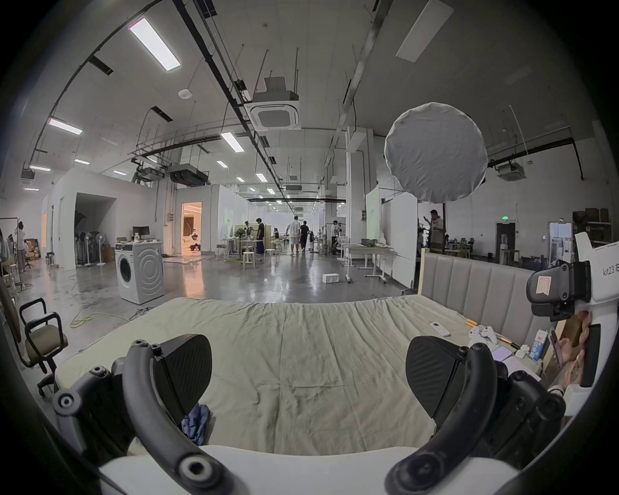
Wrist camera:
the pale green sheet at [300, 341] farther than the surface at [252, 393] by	0.3 m
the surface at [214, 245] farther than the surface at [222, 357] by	6.2 m
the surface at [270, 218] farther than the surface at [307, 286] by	4.5 m
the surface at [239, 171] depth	7.7 m
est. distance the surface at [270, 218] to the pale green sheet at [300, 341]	7.6 m
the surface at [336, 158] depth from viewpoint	7.5 m
